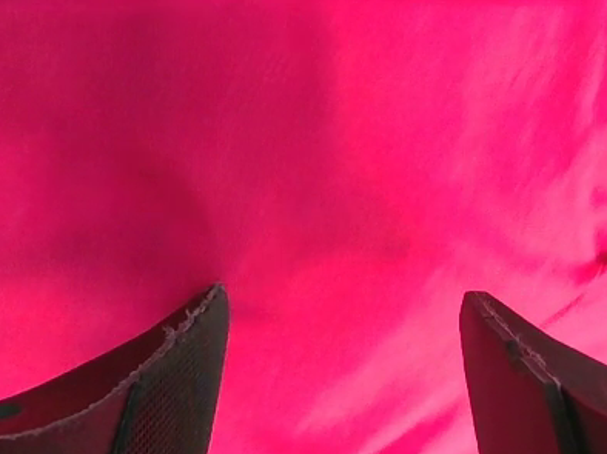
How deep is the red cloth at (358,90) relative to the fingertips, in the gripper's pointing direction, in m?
0.033 m
